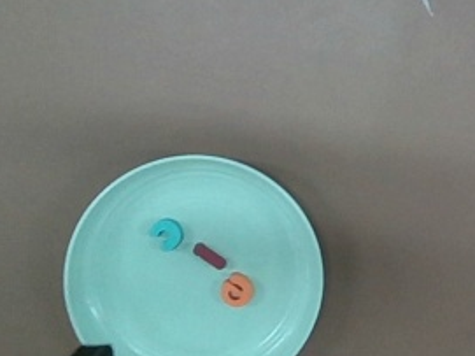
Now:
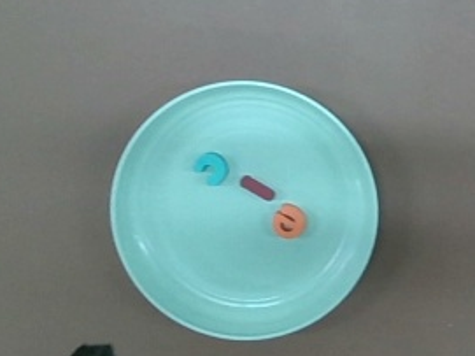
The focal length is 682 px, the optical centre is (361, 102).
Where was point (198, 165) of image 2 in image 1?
[154, 230]
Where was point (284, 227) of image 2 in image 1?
[232, 295]
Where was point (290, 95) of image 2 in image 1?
[249, 172]
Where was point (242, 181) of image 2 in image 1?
[196, 248]
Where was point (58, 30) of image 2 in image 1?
[30, 89]
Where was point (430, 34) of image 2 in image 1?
[386, 123]
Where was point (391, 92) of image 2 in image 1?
[345, 174]
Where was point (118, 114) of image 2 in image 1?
[80, 175]
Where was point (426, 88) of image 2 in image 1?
[378, 173]
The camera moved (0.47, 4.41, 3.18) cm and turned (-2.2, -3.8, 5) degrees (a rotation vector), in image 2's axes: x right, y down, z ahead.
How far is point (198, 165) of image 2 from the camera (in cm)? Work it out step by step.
In image 1: (154, 230)
Lens distortion: small
Without the rotation = (154, 230) rotated by (2.2, 3.8, -5) degrees = (214, 216)
Shift in y = 216 - 165 = 51 px
Pixels from centre = 216 - 102 = 114 px
Depth = (focal length * move down - pixels from centre * move ahead) / shift = (682 * 4.41 - 114 * 3.18) / 51 = (3007.62 - 362.52) / 51 = 2645.1 / 51 = 51.9 cm
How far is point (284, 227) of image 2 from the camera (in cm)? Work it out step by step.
In image 1: (232, 295)
Lens distortion: small
Without the rotation = (232, 295) rotated by (2.2, 3.8, -5) degrees = (295, 274)
Shift in y = 274 - 227 = 47 px
Pixels from centre = 274 - 102 = 172 px
Depth = (focal length * move down - pixels from centre * move ahead) / shift = (682 * 4.41 - 172 * 3.18) / 47 = (3007.62 - 546.96) / 47 = 2460.66 / 47 = 52.4 cm
